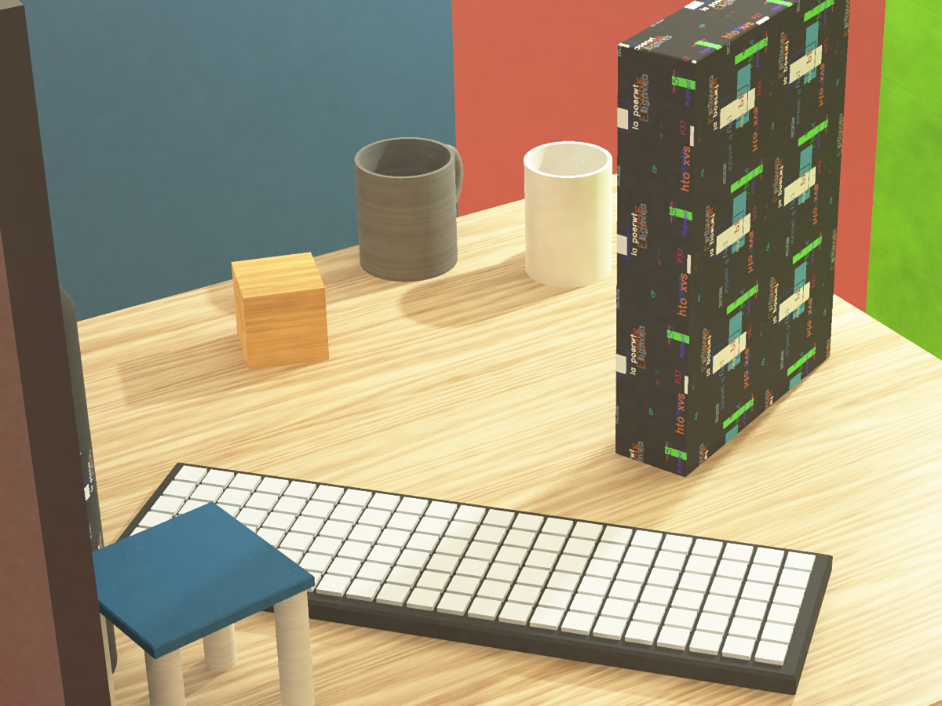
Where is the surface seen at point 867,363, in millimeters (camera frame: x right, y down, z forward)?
(282, 8, 1652)

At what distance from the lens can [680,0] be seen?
462.8 cm

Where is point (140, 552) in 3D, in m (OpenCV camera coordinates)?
(-0.182, 0.110, 1.277)

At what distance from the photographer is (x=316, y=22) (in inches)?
83.27

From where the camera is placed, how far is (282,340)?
1661 mm

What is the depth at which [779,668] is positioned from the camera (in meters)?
1.317

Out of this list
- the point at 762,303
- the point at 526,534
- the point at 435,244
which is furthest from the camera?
the point at 435,244

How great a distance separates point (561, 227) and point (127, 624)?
627 millimetres

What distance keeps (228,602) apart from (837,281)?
2.423m

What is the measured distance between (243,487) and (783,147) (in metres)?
0.414

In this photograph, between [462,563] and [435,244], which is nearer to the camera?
[462,563]

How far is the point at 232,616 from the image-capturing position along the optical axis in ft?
4.024

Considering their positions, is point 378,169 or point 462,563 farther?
point 378,169

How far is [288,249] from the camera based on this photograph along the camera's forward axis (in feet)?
7.223

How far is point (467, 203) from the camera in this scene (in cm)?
382.1

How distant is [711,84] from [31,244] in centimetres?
62.3

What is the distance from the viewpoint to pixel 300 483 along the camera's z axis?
149.8 cm
